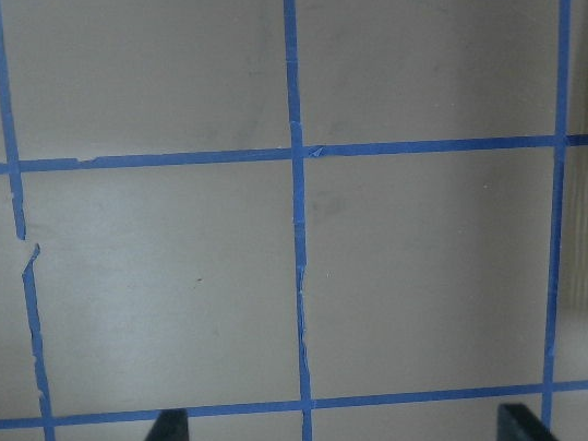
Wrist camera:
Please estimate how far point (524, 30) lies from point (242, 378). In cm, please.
about 40.5 centimetres
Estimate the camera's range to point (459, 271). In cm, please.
about 46.9 centimetres
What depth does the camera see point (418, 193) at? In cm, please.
about 45.6 centimetres
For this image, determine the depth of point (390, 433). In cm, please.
about 49.3 centimetres
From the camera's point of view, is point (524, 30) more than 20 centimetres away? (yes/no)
yes
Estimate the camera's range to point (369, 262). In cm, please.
about 46.5 centimetres
